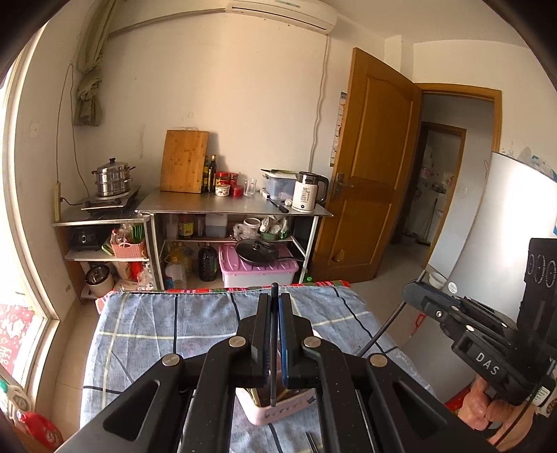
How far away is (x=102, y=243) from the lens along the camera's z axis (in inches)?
41.16

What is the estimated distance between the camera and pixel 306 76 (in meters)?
1.274

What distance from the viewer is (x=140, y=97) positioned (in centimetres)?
101.1

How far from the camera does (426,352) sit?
0.836 m

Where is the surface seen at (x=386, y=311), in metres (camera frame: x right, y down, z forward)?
(0.978, 0.590, 1.642)

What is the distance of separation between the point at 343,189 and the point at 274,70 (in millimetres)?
1040

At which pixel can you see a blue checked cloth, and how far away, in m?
(195,324), 0.471 m

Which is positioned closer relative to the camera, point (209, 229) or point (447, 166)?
point (209, 229)

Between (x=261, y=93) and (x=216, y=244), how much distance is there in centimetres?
119.4

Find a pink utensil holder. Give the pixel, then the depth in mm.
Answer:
[278, 411], 286 mm

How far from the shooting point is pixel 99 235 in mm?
1037

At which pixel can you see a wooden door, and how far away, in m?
(368, 167), 1.400 m

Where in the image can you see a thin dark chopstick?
(274, 348)

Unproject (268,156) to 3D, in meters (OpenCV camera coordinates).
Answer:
(-0.053, -0.656, 1.518)

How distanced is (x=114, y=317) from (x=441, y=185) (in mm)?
4394

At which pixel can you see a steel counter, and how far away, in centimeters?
(236,206), 127.2 centimeters

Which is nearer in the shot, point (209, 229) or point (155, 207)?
point (155, 207)

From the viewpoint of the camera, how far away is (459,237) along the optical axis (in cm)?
192.5

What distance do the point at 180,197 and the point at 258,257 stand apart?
64.7 cm

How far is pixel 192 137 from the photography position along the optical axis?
125.4 centimetres

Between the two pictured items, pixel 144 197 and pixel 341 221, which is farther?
pixel 341 221

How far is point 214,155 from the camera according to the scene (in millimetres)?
1365
